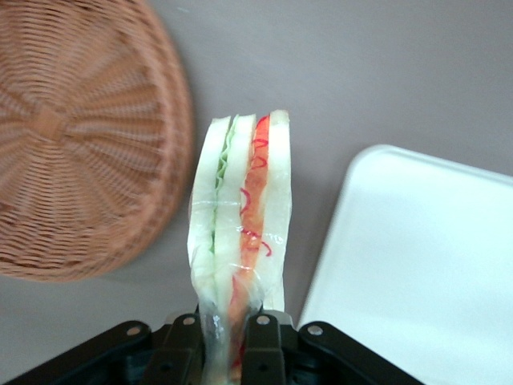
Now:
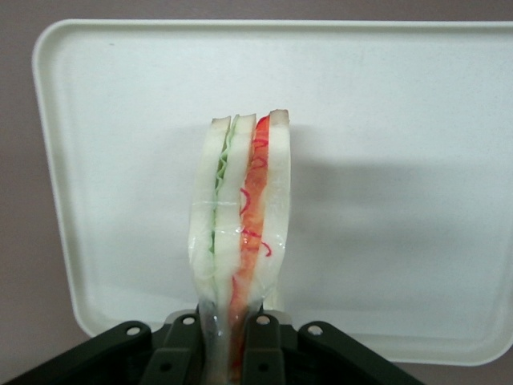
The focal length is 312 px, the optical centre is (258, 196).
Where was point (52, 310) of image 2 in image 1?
hidden
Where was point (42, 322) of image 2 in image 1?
hidden
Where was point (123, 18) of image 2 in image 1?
[421, 149]
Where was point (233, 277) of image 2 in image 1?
moved
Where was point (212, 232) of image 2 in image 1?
moved
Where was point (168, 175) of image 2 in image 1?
[406, 258]
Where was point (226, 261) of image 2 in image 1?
moved
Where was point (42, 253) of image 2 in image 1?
hidden
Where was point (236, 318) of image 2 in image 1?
moved
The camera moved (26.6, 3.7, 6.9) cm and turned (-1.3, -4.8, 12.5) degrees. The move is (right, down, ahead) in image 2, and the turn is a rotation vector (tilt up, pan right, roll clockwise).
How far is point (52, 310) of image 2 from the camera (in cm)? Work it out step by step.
Same point in image 1: hidden, so can't triangulate
Depth by eye ≈ 29.3 cm
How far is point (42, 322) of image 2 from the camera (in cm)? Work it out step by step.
Same point in image 1: hidden, so can't triangulate
Depth by eye ≈ 29.8 cm
